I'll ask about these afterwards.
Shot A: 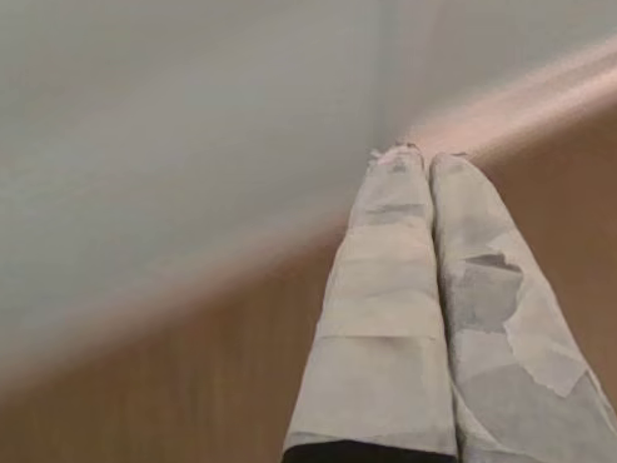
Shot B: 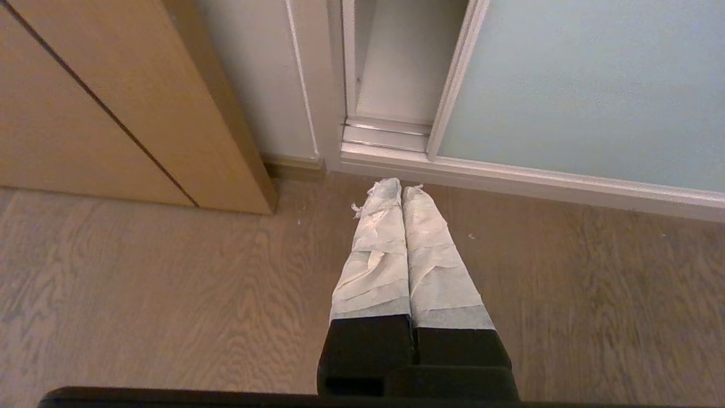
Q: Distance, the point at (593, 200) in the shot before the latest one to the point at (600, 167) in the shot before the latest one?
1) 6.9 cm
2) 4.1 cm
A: 2
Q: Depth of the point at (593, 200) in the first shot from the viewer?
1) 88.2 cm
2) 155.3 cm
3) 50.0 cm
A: 1
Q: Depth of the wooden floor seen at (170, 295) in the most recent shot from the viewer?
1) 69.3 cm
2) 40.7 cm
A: 1
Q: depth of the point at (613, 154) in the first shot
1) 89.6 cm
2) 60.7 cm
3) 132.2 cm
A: 1
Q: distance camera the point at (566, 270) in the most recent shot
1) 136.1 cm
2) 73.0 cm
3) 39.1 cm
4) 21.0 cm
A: 2
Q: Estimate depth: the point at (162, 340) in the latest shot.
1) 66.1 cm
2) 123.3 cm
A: 1
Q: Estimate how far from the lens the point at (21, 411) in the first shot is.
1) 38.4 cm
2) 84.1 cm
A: 2
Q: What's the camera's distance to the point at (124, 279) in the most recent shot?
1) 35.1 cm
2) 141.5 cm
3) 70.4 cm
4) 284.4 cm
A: 3
